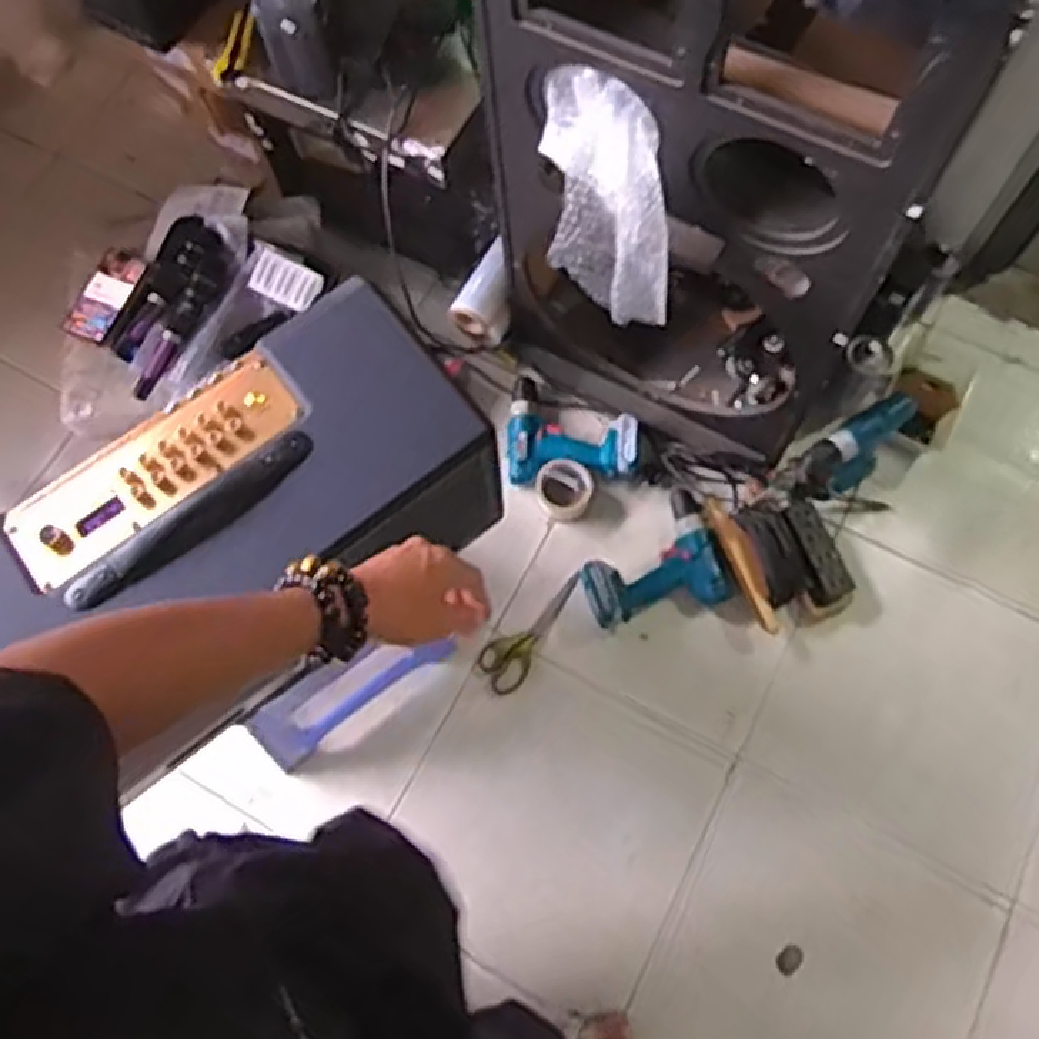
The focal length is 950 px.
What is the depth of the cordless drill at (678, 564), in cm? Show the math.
Opposite edges: (588, 603), (715, 539)
Physical span across the view ≈ 21.3 cm
Span in the image = √((715 - 588)² + (603 - 539)²) = 142 px
Distance from the camera = focal length × physical span / span in the image = 950 × 21.3 / 142 = 142.5 cm
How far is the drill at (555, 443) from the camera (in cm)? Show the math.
Opposite edges: (504, 431), (639, 431)
Physical span across the view ≈ 21.7 cm
Span in the image = 639 - 504 = 135 px
Distance from the camera = focal length × physical span / span in the image = 950 × 21.7 / 135 = 152.7 cm
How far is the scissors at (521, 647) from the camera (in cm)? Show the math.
Opposite edges: (578, 571), (489, 688)
Physical span across the view ≈ 22.5 cm
Span in the image = √((578 - 489)² + (688 - 571)²) = 147 px
Distance from the camera = focal length × physical span / span in the image = 950 × 22.5 / 147 = 145.4 cm
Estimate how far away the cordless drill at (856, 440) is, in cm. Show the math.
Opposite edges: (797, 490), (917, 408)
Physical span across the view ≈ 21.6 cm
Span in the image = √((917 - 797)² + (490 - 408)²) = 145 px
Distance from the camera = focal length × physical span / span in the image = 950 × 21.6 / 145 = 141.5 cm
